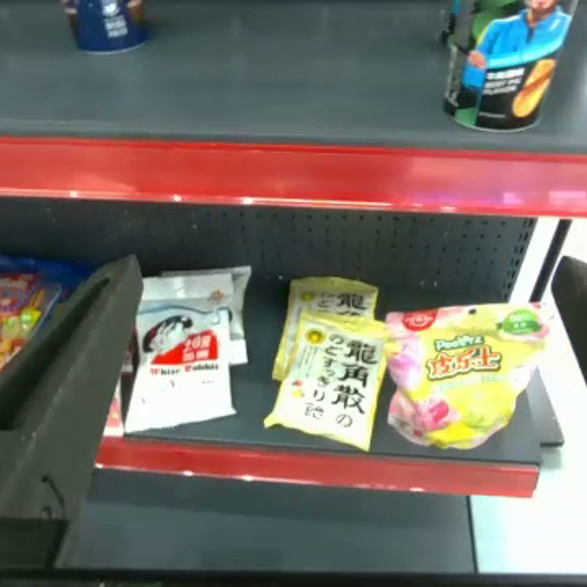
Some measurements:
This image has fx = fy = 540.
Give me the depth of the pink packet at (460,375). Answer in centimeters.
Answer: Somewhere near 58.2 centimeters.
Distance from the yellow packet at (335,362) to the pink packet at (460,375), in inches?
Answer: About 7.1 inches.
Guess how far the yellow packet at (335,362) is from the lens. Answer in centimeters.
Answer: Roughly 70.8 centimeters from the viewpoint.
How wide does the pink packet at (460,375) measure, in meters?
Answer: 0.152 meters, roughly.
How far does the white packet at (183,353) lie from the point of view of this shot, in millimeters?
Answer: 703 millimeters from the camera.
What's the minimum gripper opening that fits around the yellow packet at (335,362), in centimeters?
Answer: Roughly 12.2 centimeters.
